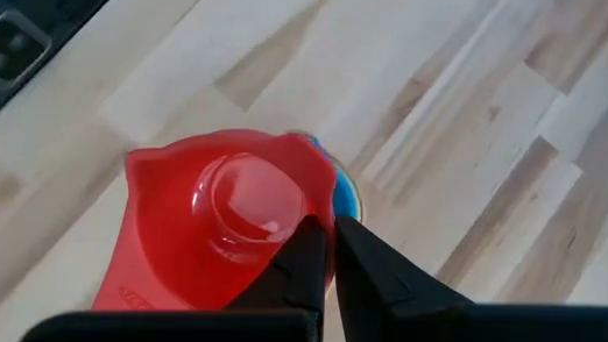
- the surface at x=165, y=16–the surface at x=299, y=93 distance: 0.117 meters.
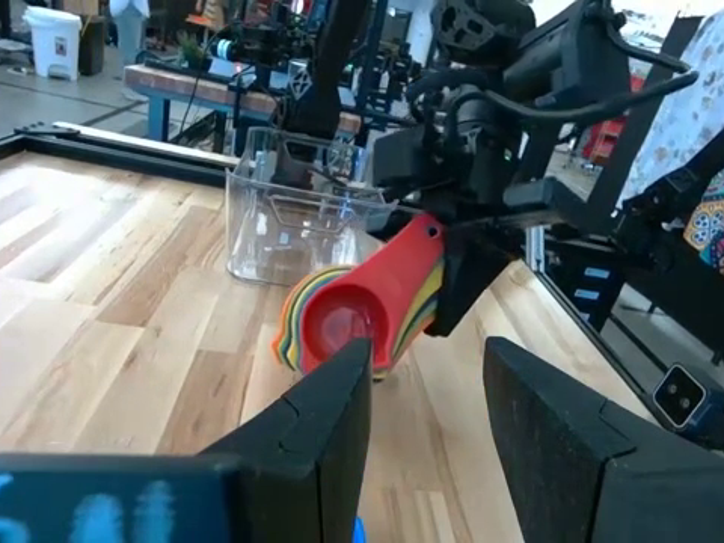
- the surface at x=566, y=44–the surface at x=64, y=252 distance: 0.464 meters.
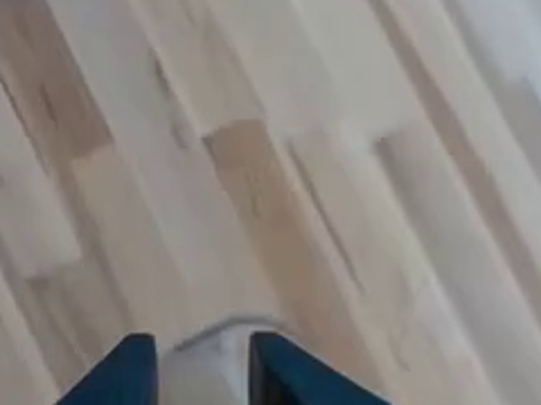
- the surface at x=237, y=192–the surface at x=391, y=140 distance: 0.100 meters.
